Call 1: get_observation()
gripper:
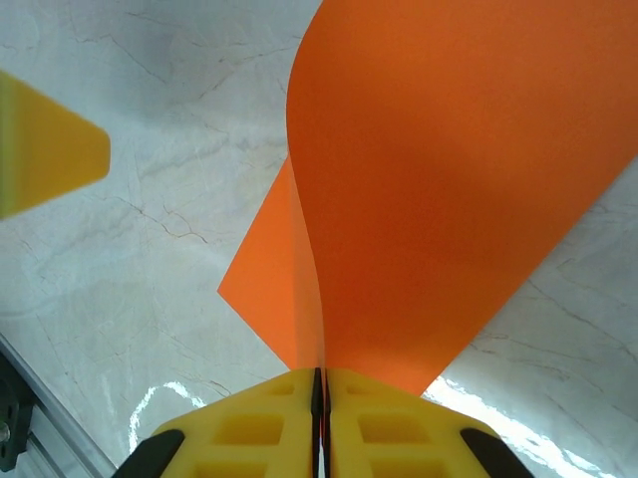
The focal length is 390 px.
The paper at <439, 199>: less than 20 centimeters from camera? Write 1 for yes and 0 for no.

1

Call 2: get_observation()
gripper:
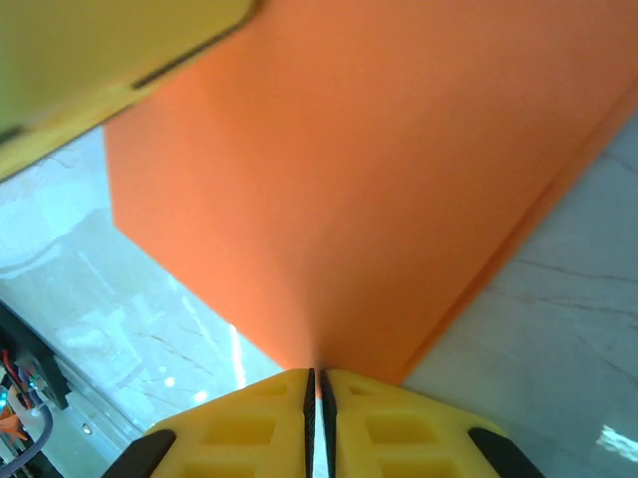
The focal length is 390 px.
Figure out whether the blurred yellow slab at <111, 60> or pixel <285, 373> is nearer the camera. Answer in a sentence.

Of pixel <285, 373> and the blurred yellow slab at <111, 60>, the one in front from the camera's view is the blurred yellow slab at <111, 60>.

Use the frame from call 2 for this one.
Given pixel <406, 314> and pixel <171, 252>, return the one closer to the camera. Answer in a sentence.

Of pixel <406, 314> and pixel <171, 252>, the camera is closer to pixel <406, 314>.

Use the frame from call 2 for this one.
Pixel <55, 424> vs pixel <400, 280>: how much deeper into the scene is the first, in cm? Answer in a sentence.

The distance from the camera to pixel <55, 424> exceeds that to pixel <400, 280> by 35 centimeters.

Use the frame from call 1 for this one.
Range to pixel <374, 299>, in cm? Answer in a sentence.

Along the camera's viewing axis, pixel <374, 299> is 13 centimeters out.

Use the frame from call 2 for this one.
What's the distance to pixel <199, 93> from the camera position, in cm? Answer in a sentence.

As far as I can tell, pixel <199, 93> is 7 centimeters from the camera.

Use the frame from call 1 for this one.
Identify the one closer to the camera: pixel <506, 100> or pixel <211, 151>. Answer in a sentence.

Between pixel <506, 100> and pixel <211, 151>, the one closer to the camera is pixel <506, 100>.

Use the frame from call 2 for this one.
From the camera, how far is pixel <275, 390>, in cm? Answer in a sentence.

The distance from the camera to pixel <275, 390> is 8 centimeters.

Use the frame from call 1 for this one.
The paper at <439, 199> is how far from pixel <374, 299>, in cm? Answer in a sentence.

Measured point to point, pixel <374, 299> and the paper at <439, 199> are 4 centimeters apart.

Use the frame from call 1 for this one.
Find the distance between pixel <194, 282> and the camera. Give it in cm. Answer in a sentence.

Pixel <194, 282> sits 19 centimeters from the camera.

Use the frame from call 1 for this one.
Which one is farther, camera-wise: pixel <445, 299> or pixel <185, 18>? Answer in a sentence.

Comparing pixel <185, 18> and pixel <445, 299>, the more distant object is pixel <185, 18>.

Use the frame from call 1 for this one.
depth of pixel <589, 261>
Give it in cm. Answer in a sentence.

The depth of pixel <589, 261> is 11 centimeters.

